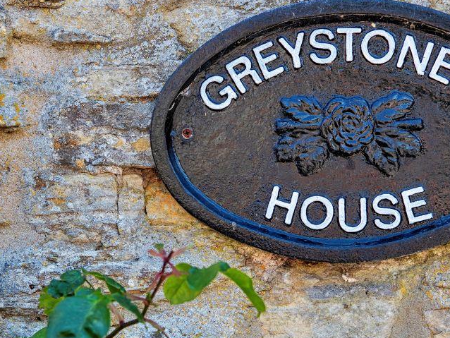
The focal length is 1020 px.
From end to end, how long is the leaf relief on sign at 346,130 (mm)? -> 120 mm
